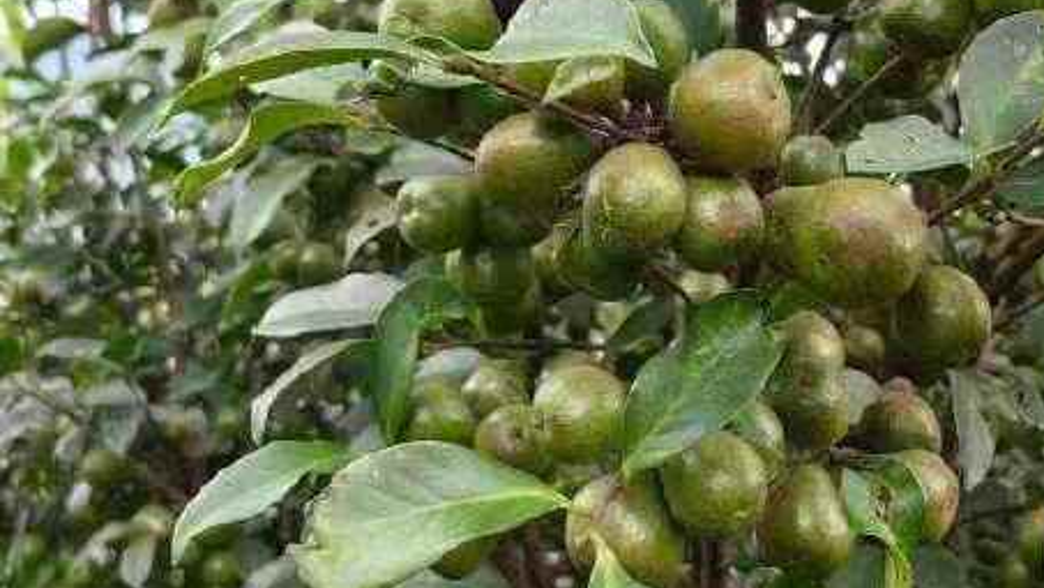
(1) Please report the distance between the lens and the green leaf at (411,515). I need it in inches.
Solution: 19.9 in
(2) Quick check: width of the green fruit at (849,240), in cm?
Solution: 3.2 cm
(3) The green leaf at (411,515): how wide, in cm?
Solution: 2.9 cm
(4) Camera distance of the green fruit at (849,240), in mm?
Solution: 528 mm
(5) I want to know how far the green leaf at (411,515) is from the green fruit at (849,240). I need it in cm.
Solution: 12.4 cm
